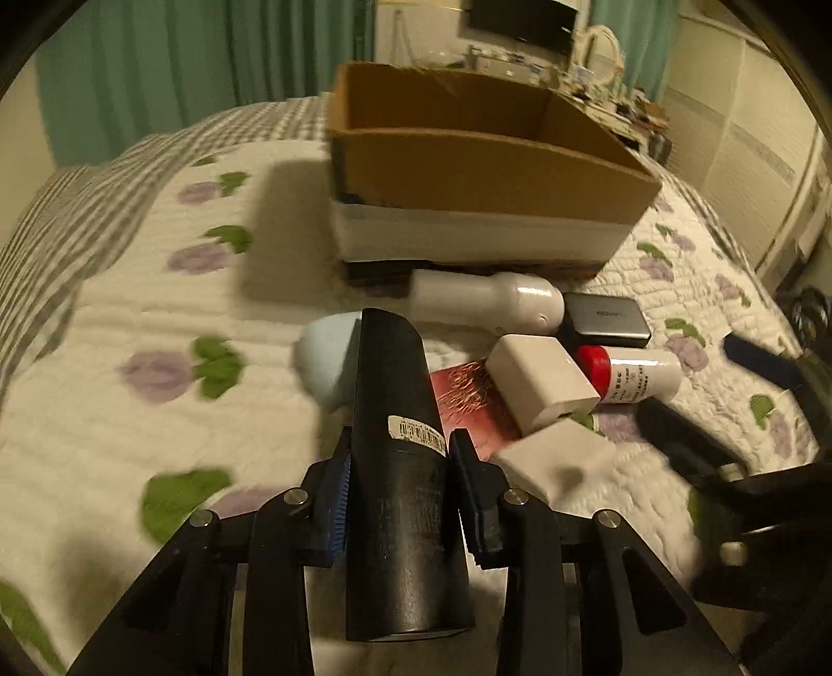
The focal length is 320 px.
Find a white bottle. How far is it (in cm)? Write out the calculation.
Pixel: (504, 303)
Opposite edges: (485, 329), (487, 277)
Size in pixels = √((487 − 485)² + (329 − 277)²) = 52 px
Actual size ≈ 3.2 cm
Distance = focal length × actual size / size in pixels = 320 × 3.2 / 52 = 19.7 cm
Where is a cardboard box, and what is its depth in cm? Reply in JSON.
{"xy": [452, 165], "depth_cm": 13.1}
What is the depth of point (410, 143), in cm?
11.9
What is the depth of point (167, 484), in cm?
9.8
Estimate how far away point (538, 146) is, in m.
0.12
